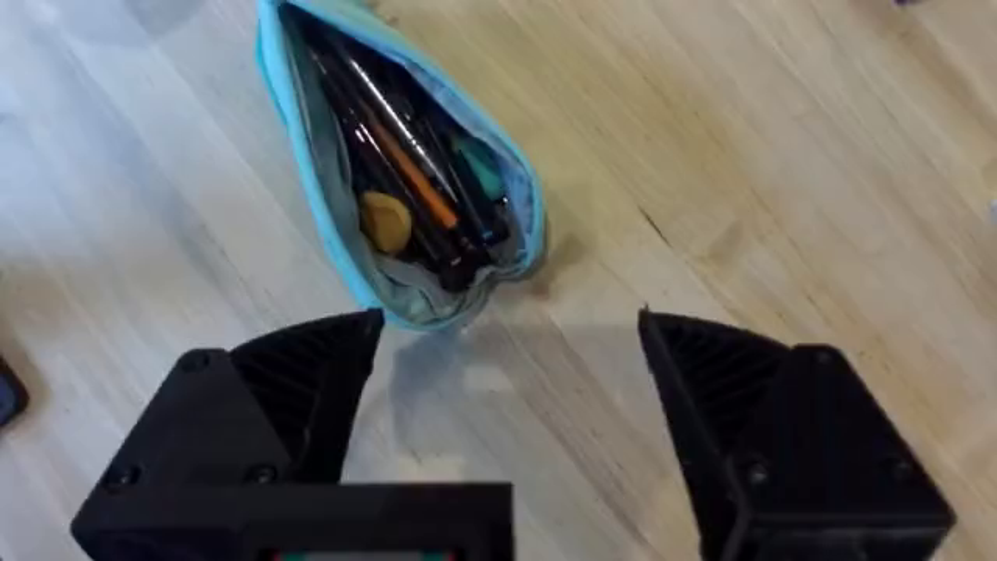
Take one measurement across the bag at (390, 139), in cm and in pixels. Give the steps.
True size ≈ 9.0 cm
Edges: (308, 193), (463, 92)
Apparent size = sqrt((463 - 308)^2 + (193 - 92)^2) = 185 px
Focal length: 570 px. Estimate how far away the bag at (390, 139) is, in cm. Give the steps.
Depth = focal length * true size / apparent size = 570 * 9.0 / 185 = 27.7 cm
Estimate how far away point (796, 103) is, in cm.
37.7
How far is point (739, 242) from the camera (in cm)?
36.9
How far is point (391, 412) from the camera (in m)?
0.360
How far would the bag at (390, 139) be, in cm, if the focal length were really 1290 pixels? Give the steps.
Depth = focal length * true size / apparent size = 1290 * 9.0 / 185 = 62.8 cm
